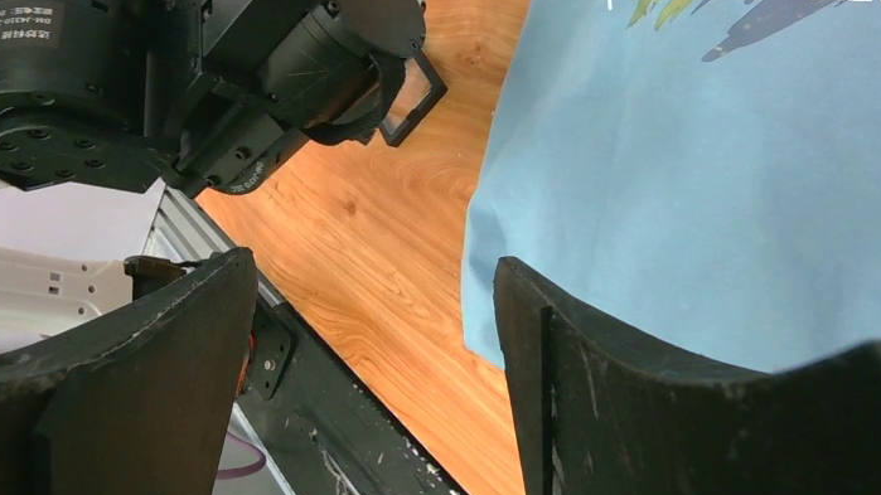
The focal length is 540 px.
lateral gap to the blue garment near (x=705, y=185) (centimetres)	right: 14.8
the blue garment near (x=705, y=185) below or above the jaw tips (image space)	above
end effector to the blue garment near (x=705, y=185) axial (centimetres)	7.9
